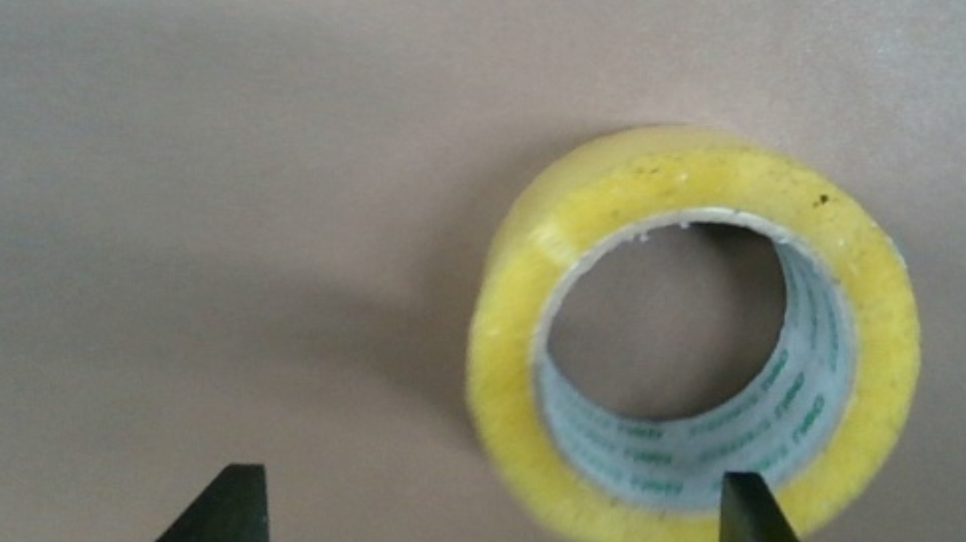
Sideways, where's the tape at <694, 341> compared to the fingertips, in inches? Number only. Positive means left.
-2.2

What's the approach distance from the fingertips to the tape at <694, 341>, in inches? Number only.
2.8

